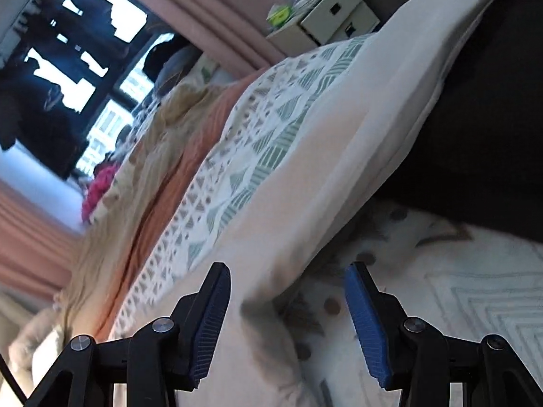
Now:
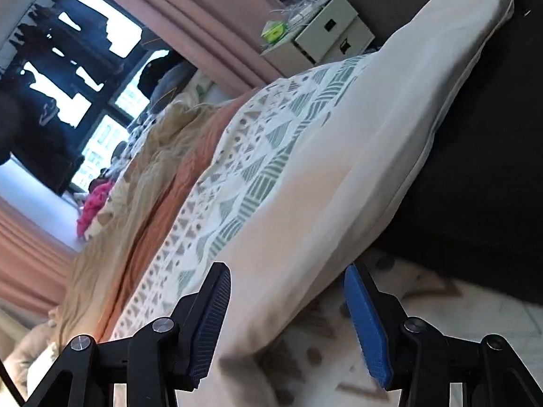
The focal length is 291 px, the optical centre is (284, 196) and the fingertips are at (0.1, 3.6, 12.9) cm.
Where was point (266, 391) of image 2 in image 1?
[284, 342]
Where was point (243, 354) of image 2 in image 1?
[265, 299]
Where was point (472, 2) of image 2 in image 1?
out of view
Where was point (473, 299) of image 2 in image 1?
[484, 242]
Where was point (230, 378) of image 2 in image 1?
[249, 324]
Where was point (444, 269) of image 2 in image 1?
[456, 215]
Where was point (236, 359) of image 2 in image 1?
[258, 303]
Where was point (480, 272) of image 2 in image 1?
[491, 216]
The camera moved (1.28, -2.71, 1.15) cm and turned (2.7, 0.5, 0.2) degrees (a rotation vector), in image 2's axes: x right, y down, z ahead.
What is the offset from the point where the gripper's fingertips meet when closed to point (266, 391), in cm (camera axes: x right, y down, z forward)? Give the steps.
In image 1: (284, 342)
Lens distortion: too large to triangulate
Depth ~ 18.4 cm
Right of the camera ~ -1.4 cm
Down from the camera ~ 14.7 cm
Offset = (right, down, depth) - fingertips = (-1.4, 14.7, 18.4) - (0.1, 3.6, 12.9) = (-1.5, 11.1, 5.5) cm
Between the fingers? no
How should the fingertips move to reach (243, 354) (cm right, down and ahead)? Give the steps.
In image 1: (265, 299)
Lens distortion: too large to triangulate
Depth ~ 17.0 cm
Right of the camera ~ -2.7 cm
Down from the camera ~ 10.4 cm
Offset = (right, down, depth) - fingertips = (-2.7, 10.4, 17.0) - (0.1, 3.6, 12.9) = (-2.8, 6.8, 4.1) cm
Between the fingers? no
